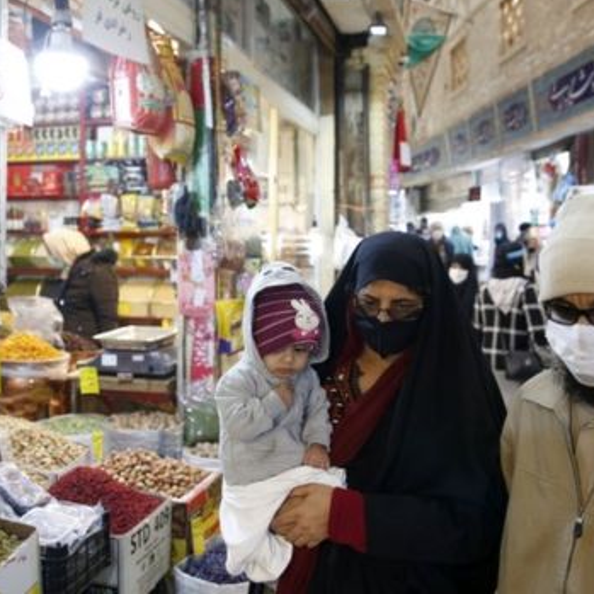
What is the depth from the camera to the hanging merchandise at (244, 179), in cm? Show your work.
Opposite edges: (233, 146), (256, 205)
True size across the view: about 36.6 cm
Size in the image = sqrt((256 - 233)^2 + (205 - 146)^2) = 63 px
Focal length: about 660 px
Distance from the camera = focal length * true size / size in the image = 660 * 36.6 / 63 = 383.4 cm
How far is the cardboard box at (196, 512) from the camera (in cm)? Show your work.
Opposite edges: (218, 473), (173, 564)
True size across the view: about 41.1 cm
Size in the image = sqrt((218 - 173)^2 + (564 - 473)^2) = 102 px
Distance from the camera = focal length * true size / size in the image = 660 * 41.1 / 102 = 265.9 cm
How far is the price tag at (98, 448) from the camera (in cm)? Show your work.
Opposite edges: (98, 430), (99, 462)
True size across the view: about 15.9 cm
Size in the image = sqrt((99 - 98)^2 + (462 - 430)^2) = 32 px
Distance from the camera = focal length * true size / size in the image = 660 * 15.9 / 32 = 327.9 cm
